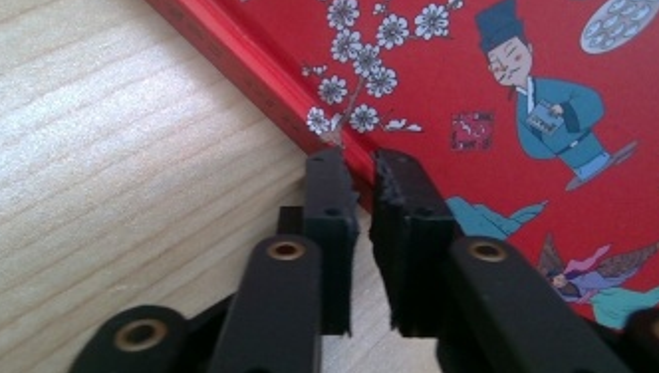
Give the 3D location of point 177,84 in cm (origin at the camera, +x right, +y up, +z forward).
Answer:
(-3.5, 2.4, 9.9)

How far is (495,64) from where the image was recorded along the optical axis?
0.10m

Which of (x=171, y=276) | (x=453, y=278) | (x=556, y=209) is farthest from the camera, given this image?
(x=556, y=209)

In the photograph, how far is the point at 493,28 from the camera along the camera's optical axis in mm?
94

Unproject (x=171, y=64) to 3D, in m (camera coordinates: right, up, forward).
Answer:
(-0.037, 0.028, 0.099)

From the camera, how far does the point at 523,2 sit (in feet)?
0.29

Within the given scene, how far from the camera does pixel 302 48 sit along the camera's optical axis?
0.10 m

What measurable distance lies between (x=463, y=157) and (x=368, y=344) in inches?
2.10

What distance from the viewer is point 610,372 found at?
47 mm

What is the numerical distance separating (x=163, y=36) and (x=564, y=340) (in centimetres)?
9.7

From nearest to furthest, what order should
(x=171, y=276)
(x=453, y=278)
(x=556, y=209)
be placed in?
(x=453, y=278) → (x=171, y=276) → (x=556, y=209)

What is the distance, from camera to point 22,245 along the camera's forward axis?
0.254 ft

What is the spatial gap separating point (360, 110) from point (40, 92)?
0.07 metres

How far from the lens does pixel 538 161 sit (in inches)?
4.14

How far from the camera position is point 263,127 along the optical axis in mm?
108

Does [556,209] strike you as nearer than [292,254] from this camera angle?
No

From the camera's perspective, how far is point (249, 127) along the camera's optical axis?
0.11 metres

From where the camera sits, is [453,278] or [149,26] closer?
[453,278]

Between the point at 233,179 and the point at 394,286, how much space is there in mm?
45

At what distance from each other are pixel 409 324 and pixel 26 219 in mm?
74

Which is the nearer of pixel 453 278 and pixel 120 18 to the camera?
pixel 453 278

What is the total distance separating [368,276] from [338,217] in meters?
0.05

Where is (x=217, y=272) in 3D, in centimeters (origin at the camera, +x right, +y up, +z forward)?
(-2.5, -1.9, 9.6)
